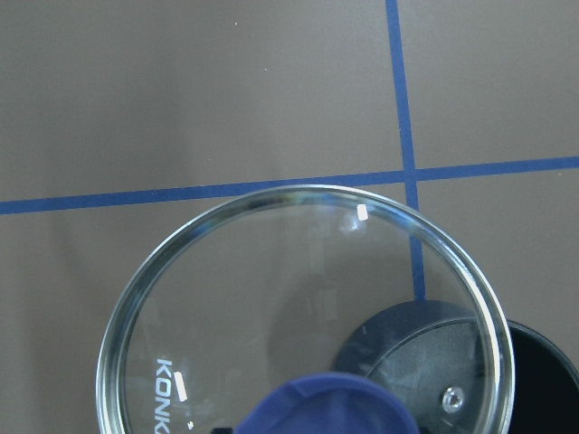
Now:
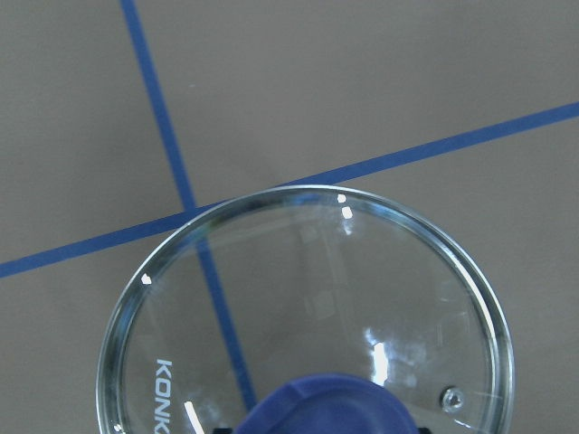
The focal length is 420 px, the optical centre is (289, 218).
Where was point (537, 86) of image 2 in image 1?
[263, 155]
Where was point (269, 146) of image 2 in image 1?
[12, 163]
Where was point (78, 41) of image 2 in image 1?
out of view
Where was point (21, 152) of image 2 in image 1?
out of view
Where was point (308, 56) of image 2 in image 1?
[64, 90]
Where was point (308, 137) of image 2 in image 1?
[50, 162]
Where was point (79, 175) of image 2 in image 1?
out of view
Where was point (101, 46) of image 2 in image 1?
out of view
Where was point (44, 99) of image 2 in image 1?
out of view
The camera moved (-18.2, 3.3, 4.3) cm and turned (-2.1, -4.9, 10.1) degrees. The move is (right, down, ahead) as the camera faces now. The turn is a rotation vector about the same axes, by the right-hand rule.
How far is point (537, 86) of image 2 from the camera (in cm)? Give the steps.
Match in image 1: (263, 155)
Lens distortion: small
Corrected for the turn = (263, 155) rotated by (2.1, 4.9, -10.1) degrees = (287, 142)
Disparity in x = 287 - 537 = -250 px
Pixels from centre = 287 - 289 = -2 px
Depth = (focal length * move right - pixels from centre * move ahead) / disparity = (420 * (-18.2) - (-2) * 4.3) / (-250) = (-7644 - (-8.6)) / (-250) = -7635.4 / (-250) = 30.5 cm
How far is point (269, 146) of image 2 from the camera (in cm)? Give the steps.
Match in image 1: (12, 163)
Lens distortion: small
Corrected for the turn = (12, 163) rotated by (2.1, 4.9, -10.1) degrees = (54, 195)
Disparity in x = 54 - 269 = -215 px
Pixels from centre = 54 - 289 = -235 px
Depth = (focal length * move right - pixels from centre * move ahead) / disparity = (420 * (-18.2) - (-235) * 4.3) / (-215) = (-7644 - (-1010.5)) / (-215) = -6633.5 / (-215) = 30.9 cm
